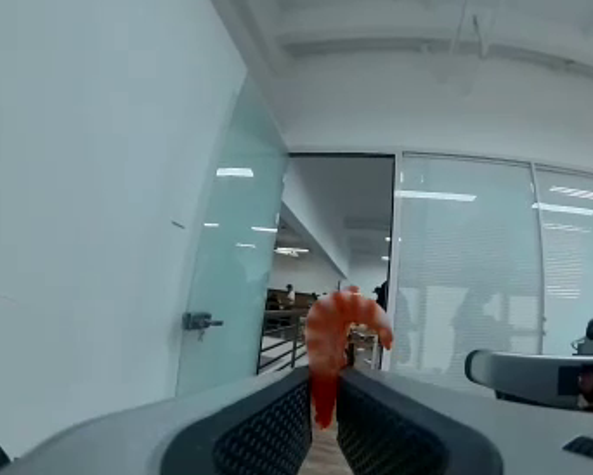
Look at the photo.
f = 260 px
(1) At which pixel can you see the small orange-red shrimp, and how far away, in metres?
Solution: (340, 326), 0.11 m
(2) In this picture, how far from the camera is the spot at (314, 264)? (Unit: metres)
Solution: About 3.89 m.
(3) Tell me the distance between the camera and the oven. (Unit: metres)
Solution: There isn't an oven in this view.
